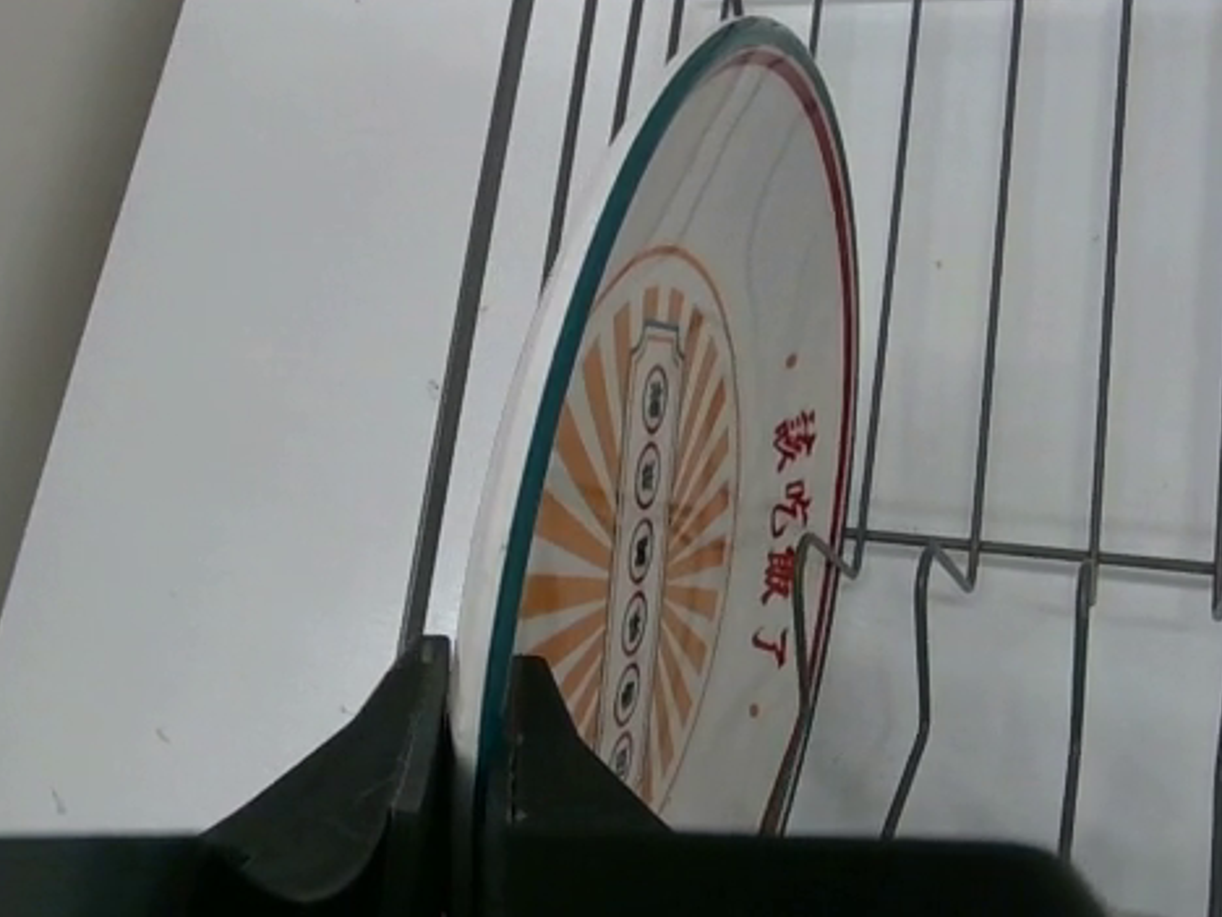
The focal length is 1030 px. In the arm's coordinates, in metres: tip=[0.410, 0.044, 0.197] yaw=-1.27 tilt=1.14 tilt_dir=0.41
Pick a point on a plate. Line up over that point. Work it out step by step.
Plate: pixel (674, 429)
Where the gripper would land: (637, 744)
Offset right in the picture: about 0.026 m
Offset up in the picture: about 0.047 m
Picture right, in the arm's axes = (cos(yaw), sin(yaw)) = (cos(-1.27), sin(-1.27)) = (0.296, -0.955)
Picture up, in the arm's axes = (-sin(yaw), cos(yaw)) = (0.955, 0.296)
Move = offset right * picture right + offset up * picture up = 0.026 * (0.296, -0.955) + 0.047 * (0.955, 0.296) = (0.053, -0.011) m
Goal = tip + move = (0.410, 0.044) + (0.053, -0.011) = (0.463, 0.033) m
Distance to move = sqrt(0.053^2 + (-0.011)^2) = 0.054 m
Lined up before moving (within 0.02 m)? 0.054 >= 0.02, so no
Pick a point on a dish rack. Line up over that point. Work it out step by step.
Dish rack: pixel (1105, 192)
Where the gripper would land: (637, 744)
Offset right in the picture: about 0.152 m
Offset up in the picture: about 0.166 m
Picture right, in the arm's axes = (cos(yaw), sin(yaw)) = (cos(-1.27), sin(-1.27)) = (0.296, -0.955)
Picture up, in the arm's axes = (-sin(yaw), cos(yaw)) = (0.955, 0.296)
Move = offset right * picture right + offset up * picture up = 0.152 * (0.296, -0.955) + 0.166 * (0.955, 0.296) = (0.204, -0.096) m
Goal = tip + move = (0.410, 0.044) + (0.204, -0.096) = (0.614, -0.052) m
Distance to move = sqrt(0.204^2 + (-0.096)^2) = 0.225 m
Lined up before moving (within 0.02 m)? 0.225 >= 0.02, so no
